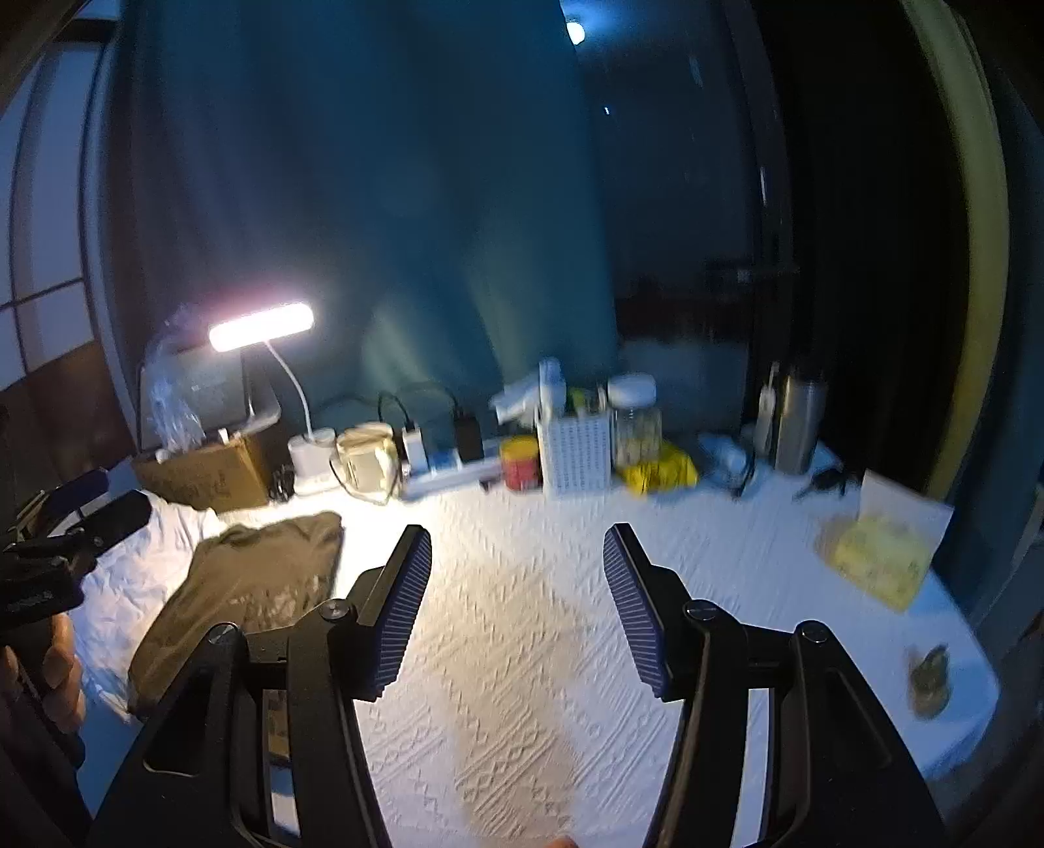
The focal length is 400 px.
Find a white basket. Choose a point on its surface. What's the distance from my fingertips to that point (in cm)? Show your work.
Where the fingertips would meet: pixel (520, 537), depth ≈ 12.9 cm
White basket: pixel (574, 445), depth ≈ 52.3 cm
Forward = object depth - fingertip depth = 52.3 - 12.9 = 39.4 cm
Right of the fingertips ≈ 7.4 cm
Down from the fingertips ≈ -1.1 cm
Straight-line distance = sqrt(forward^2 + right^2 + down^2) = sqrt(39.4^2 + 7.4^2 + (-1.1)^2) = 40.1 cm
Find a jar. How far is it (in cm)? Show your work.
Position in the image: (632, 393)
Edges: (631, 374), (639, 462)
Size in pixels = sqrt((639 - 631)^2 + (462 - 374)^2) = 88 px
Real size ≈ 11.9 cm
Distance = focal length * real size / size in pixels = 400 * 11.9 / 88 = 54.1 cm
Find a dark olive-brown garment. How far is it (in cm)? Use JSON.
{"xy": [262, 578], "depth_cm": 40.7}
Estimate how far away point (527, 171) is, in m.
0.405
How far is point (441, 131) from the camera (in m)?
0.391
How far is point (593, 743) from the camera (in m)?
0.241
